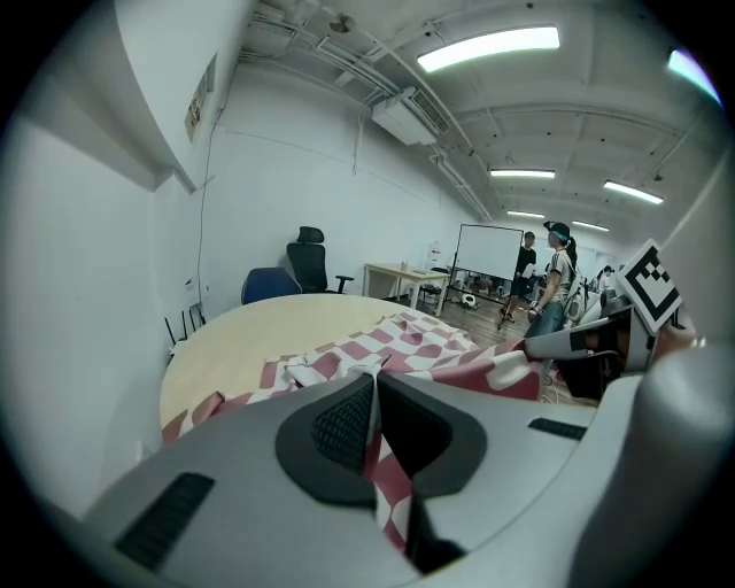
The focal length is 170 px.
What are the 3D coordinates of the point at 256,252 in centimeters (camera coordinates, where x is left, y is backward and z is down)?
(113.7, -156.1, -38.7)

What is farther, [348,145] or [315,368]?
[348,145]

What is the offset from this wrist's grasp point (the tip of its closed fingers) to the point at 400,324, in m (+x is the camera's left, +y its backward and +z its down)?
(-0.117, -0.575, 0.085)

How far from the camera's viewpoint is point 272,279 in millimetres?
1158

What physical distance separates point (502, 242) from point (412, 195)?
1809 millimetres

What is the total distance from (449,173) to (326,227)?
2.728 metres

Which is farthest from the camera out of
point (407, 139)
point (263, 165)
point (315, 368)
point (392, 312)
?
point (407, 139)

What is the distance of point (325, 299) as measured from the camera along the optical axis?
0.877 metres

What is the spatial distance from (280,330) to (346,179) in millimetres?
2130

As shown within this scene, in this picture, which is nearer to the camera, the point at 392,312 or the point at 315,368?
the point at 315,368

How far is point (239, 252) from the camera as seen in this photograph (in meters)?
1.444

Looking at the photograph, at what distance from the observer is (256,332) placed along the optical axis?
19.47 inches

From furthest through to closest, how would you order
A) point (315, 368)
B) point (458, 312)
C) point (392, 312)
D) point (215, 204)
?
point (458, 312), point (215, 204), point (392, 312), point (315, 368)

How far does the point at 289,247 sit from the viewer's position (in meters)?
1.641

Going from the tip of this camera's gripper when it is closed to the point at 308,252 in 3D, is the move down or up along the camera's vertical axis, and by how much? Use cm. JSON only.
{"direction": "up", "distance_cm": 46.9}

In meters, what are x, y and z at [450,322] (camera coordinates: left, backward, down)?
(-1.295, -2.588, 0.508)

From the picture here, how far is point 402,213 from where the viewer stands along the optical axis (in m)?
2.866

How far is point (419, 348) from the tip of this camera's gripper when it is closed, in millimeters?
467

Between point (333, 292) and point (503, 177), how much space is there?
5.469 meters

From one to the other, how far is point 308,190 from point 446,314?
2.814 metres

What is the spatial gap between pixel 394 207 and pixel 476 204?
3.241m

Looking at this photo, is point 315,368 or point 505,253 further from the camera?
point 505,253

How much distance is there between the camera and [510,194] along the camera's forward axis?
4254mm

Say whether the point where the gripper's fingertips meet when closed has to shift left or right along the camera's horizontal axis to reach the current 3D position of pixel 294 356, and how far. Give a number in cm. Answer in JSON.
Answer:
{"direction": "left", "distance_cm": 20.3}

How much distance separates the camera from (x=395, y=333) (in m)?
0.611

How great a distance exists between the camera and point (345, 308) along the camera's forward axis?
0.794 metres

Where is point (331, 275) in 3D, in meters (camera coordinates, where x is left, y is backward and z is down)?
(0.499, -2.258, -0.201)
